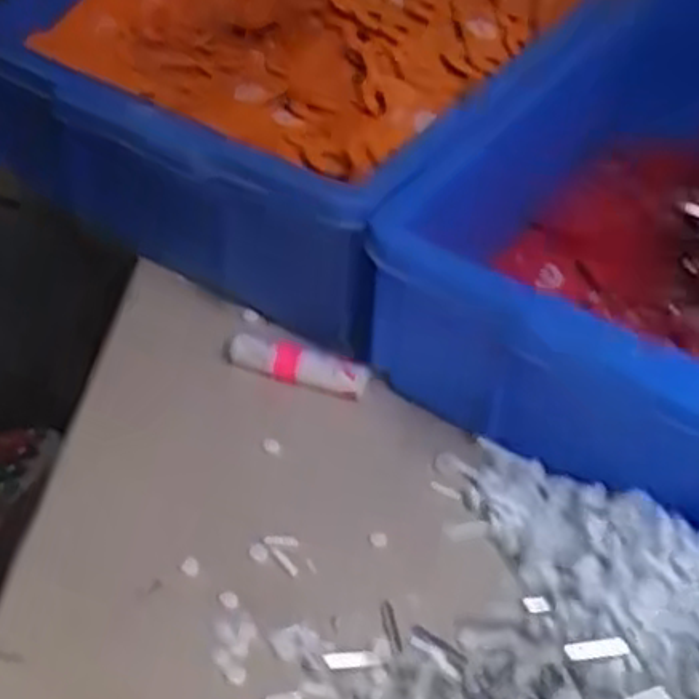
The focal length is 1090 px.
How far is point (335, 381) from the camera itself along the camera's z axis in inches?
20.32

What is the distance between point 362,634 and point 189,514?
92 millimetres

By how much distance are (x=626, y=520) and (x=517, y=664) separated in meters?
0.082

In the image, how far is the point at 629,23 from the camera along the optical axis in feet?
2.358

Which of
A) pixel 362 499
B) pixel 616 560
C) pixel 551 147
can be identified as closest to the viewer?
pixel 616 560

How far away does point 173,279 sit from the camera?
0.577m

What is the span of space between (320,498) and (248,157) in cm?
15.2

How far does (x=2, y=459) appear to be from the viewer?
1.210 meters

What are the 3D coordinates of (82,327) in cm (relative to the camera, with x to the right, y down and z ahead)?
(-28.8, -2.4, 117.1)

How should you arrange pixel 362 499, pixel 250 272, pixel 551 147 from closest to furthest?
pixel 362 499
pixel 250 272
pixel 551 147

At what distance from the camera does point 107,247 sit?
1.114 m

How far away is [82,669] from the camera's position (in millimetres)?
404

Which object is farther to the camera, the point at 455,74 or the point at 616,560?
the point at 455,74

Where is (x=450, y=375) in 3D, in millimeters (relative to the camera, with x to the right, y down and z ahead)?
(44, 12, 483)

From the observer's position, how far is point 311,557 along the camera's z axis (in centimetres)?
45.1

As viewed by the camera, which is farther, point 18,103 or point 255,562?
point 18,103

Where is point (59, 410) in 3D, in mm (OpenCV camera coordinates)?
(-323, 68, 1207)

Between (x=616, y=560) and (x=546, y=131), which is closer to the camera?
(x=616, y=560)

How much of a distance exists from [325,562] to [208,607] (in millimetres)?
53

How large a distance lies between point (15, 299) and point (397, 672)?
883 mm

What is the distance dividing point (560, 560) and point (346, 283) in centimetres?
15.2

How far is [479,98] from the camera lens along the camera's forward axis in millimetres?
537

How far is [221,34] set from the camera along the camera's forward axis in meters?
0.648
